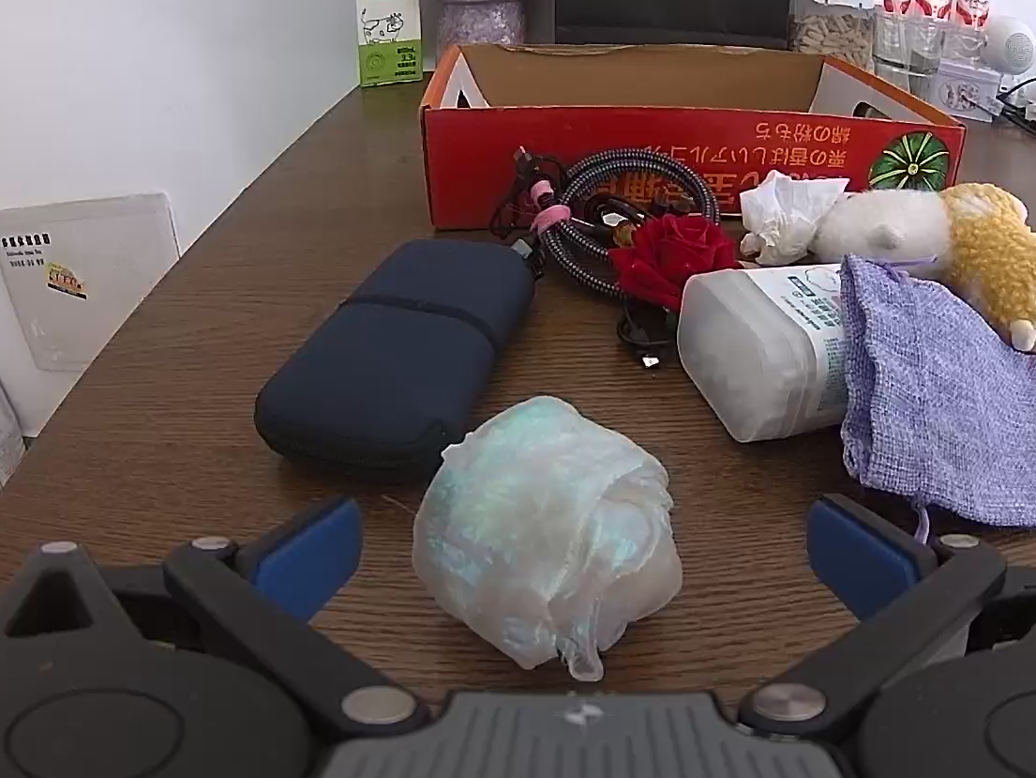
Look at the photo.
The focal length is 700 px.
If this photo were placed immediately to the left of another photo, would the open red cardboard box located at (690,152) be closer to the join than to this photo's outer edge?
Yes.

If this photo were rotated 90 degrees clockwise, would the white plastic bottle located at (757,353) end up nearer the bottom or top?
Bottom.

